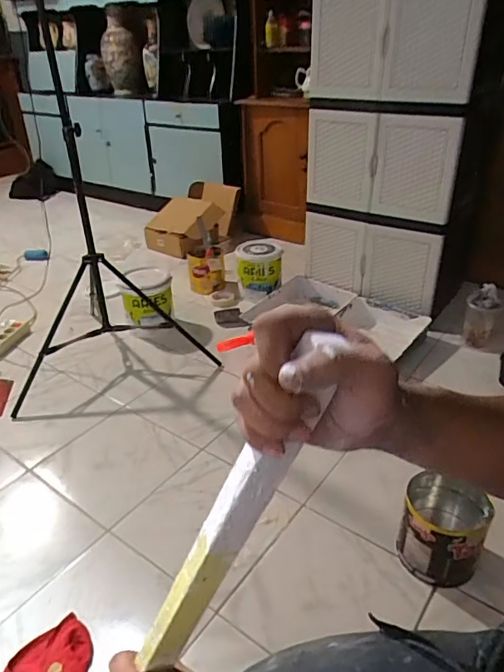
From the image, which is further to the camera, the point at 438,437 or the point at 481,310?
the point at 481,310

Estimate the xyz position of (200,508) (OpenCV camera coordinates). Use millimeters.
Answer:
(-110, 372, 1071)

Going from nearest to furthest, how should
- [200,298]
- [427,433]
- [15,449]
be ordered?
[427,433]
[15,449]
[200,298]

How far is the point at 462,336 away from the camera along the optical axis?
5.549 ft

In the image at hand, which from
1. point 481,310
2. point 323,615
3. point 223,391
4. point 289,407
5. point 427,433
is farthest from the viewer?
point 481,310

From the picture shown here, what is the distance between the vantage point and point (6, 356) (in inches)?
65.33

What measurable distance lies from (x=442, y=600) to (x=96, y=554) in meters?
0.670

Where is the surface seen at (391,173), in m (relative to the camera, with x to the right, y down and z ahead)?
(0.469, -0.548, 1.675)

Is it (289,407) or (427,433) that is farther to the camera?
(427,433)

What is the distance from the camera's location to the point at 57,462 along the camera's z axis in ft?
4.126

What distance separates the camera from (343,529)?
103.1 cm

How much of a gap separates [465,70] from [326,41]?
45.4cm

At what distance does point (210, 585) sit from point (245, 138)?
2.333 m

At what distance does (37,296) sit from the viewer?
189.5cm

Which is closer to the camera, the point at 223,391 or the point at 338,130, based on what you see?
the point at 223,391

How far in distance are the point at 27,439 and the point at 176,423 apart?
0.400 meters

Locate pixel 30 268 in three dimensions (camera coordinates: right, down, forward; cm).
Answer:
(-100.9, -30.9, 226.3)

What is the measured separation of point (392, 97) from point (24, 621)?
5.183 feet

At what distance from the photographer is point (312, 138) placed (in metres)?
1.679

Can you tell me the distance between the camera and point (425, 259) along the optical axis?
1.725 m

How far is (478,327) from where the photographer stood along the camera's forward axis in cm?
167.7

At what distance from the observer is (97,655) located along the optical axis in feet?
2.744

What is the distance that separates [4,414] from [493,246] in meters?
1.893
